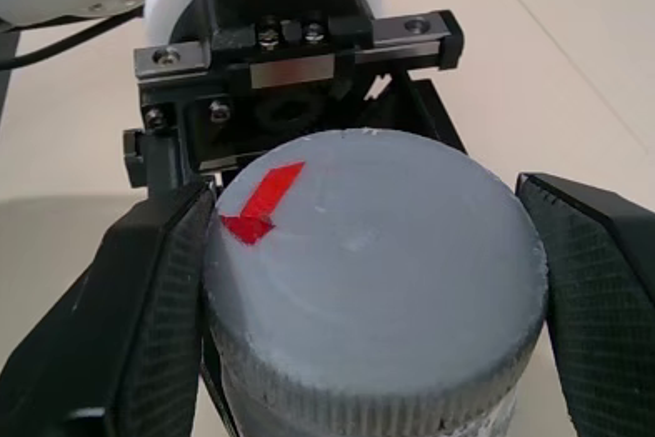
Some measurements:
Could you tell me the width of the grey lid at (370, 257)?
4.6 cm
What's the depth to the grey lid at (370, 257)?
9.0 cm
